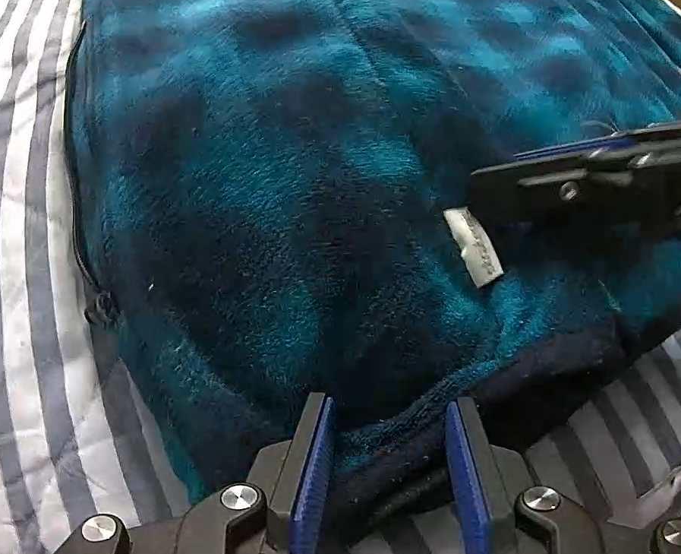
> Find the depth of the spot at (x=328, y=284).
5.2 in
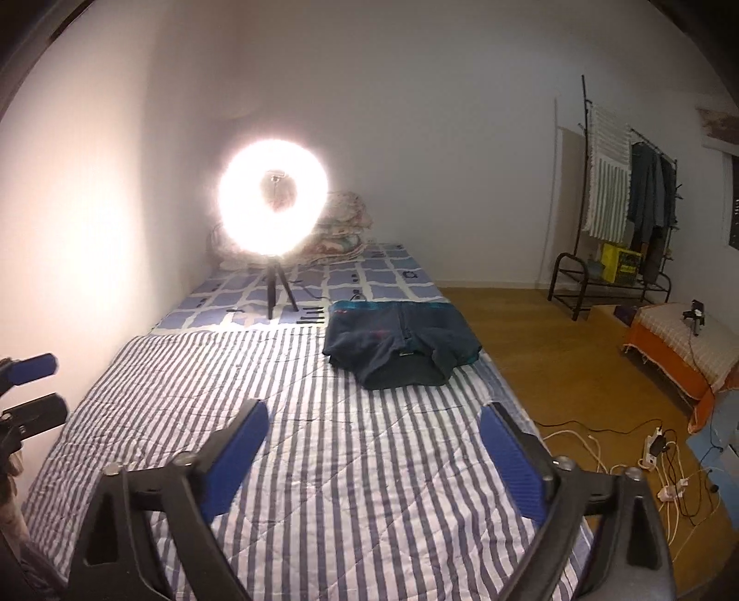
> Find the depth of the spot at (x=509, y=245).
68.2 in
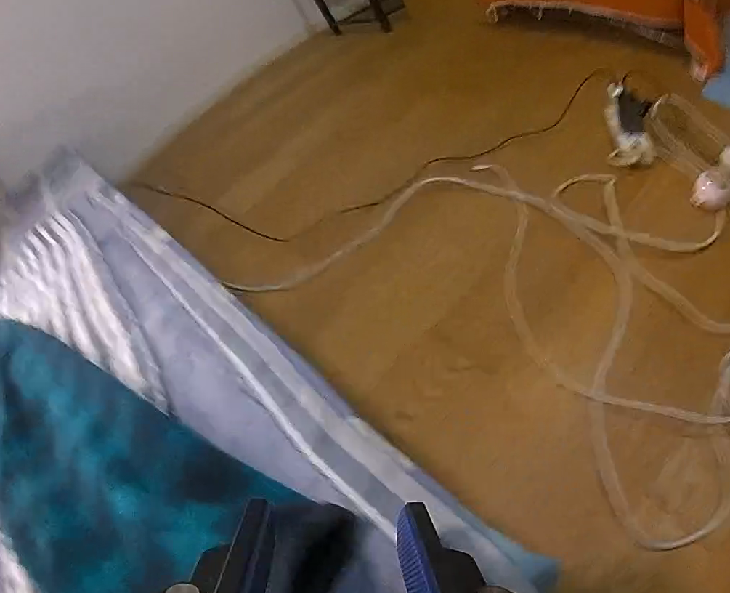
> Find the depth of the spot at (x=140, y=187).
55.2 in
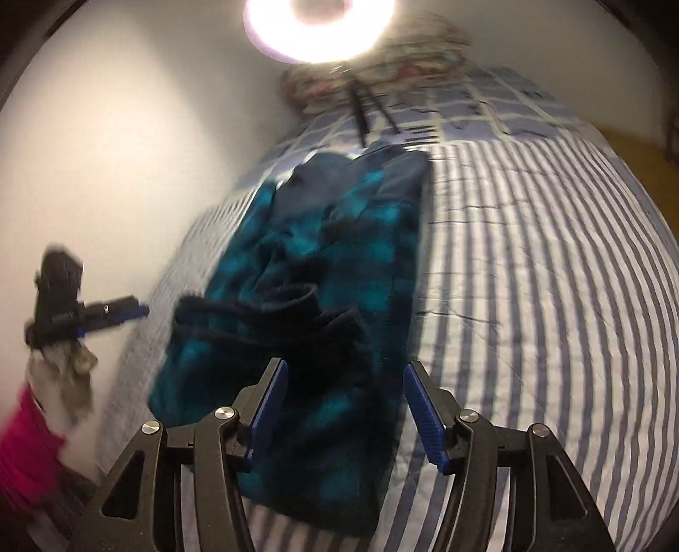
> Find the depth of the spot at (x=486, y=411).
6.3 in
